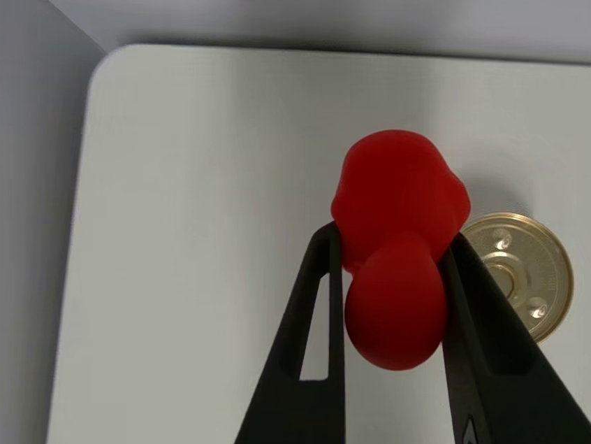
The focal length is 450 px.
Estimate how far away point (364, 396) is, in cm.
25.1
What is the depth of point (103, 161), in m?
0.269
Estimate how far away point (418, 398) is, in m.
0.250
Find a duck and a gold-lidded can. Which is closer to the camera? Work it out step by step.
Duck: pixel (397, 249), depth: about 9.5 cm
Gold-lidded can: pixel (520, 273), depth: about 22.0 cm
Depths: 9.5 < 22.0
Closer to the camera: duck
